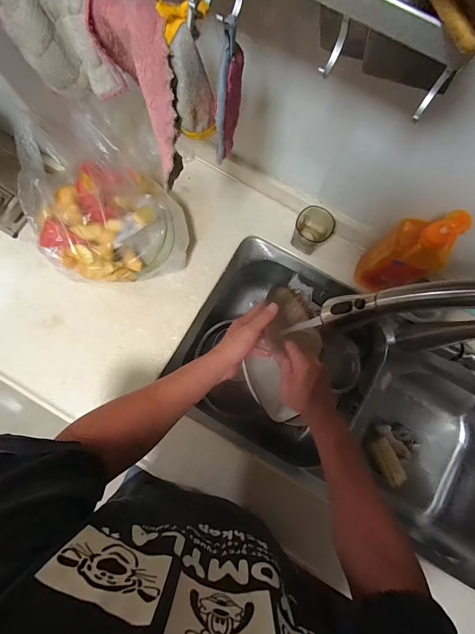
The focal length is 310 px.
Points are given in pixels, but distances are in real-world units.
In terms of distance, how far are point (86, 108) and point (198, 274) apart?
33.0 cm

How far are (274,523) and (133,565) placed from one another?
419 mm

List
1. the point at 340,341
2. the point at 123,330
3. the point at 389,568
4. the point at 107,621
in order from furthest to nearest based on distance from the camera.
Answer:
the point at 340,341, the point at 123,330, the point at 389,568, the point at 107,621

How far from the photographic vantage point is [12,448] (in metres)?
0.321

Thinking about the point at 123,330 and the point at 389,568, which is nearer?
the point at 389,568

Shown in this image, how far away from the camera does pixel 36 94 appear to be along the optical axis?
0.474 m

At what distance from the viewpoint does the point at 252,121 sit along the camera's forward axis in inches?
20.96

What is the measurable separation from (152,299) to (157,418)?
0.302m

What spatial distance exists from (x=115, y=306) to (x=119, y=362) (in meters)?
0.116

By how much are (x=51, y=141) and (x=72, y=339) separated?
357 mm

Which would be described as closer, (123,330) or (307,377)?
(307,377)

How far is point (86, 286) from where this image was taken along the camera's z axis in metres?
0.638

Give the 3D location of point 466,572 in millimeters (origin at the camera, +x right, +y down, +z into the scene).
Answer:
(424, 473, 576)

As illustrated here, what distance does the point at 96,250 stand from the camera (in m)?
0.529

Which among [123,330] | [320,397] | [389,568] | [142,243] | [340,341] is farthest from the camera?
[340,341]

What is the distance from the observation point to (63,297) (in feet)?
2.104

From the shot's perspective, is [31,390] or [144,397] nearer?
[144,397]

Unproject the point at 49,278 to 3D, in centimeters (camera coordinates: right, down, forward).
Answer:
(-39.2, -7.9, 64.8)

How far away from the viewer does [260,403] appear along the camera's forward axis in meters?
0.668

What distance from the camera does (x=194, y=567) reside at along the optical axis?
0.301m

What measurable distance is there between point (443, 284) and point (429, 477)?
0.695 metres

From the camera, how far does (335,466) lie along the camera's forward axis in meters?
0.435

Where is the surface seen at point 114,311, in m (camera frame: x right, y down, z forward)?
(-0.253, -0.011, 0.638)
